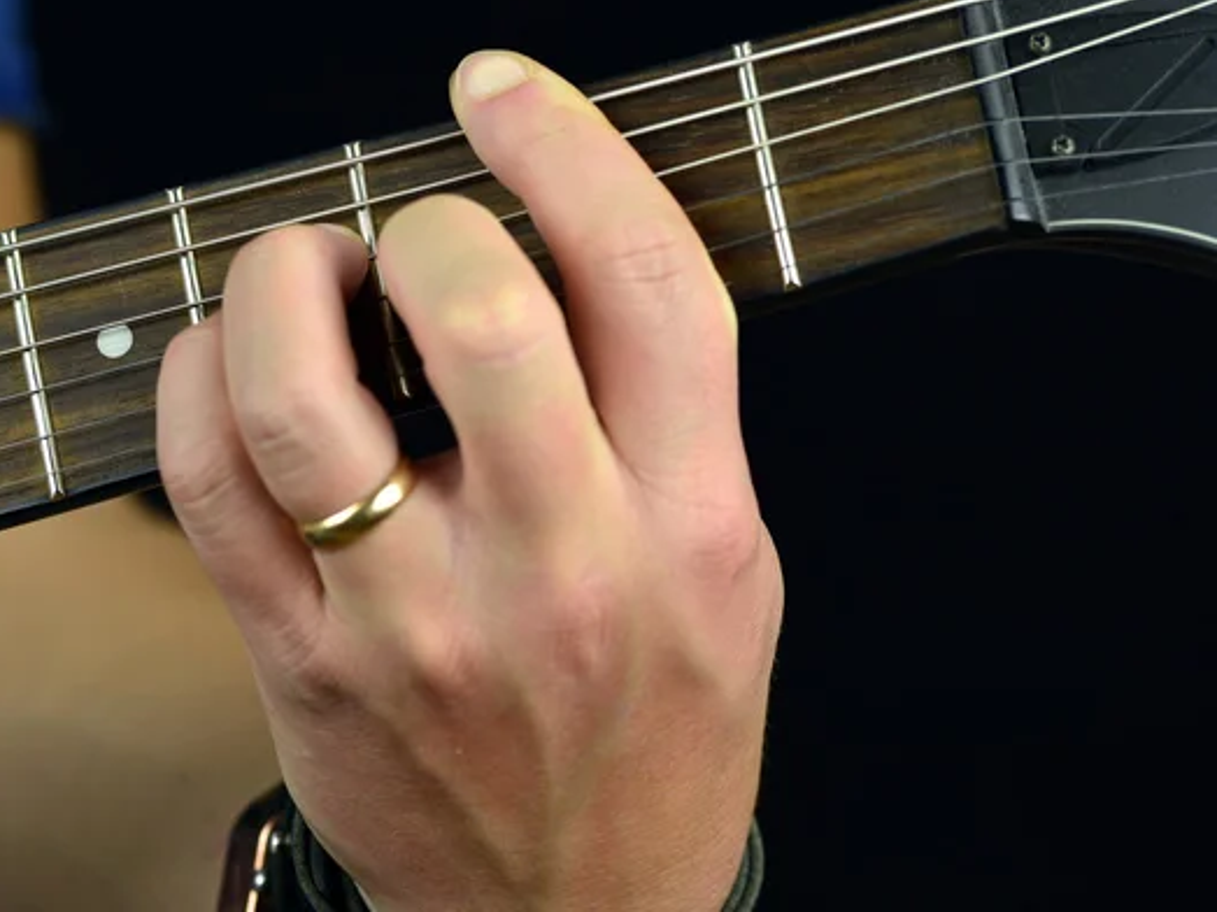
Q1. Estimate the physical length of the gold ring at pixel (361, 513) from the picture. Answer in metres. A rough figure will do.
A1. 0.02

